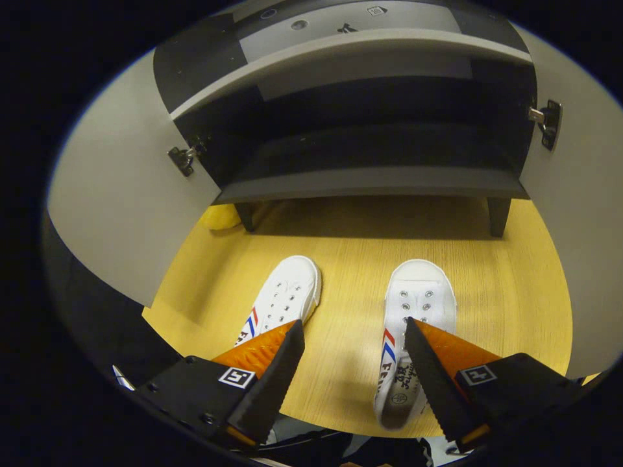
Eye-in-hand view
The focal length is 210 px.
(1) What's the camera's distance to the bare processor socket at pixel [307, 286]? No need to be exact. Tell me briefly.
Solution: I can't find the bare processor socket in this picture.
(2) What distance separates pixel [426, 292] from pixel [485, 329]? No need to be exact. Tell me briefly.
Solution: Best guess: 4 inches.
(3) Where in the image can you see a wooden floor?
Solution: [352, 259]
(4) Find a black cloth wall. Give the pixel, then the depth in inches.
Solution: This image doesn't seem to have a black cloth wall in it.
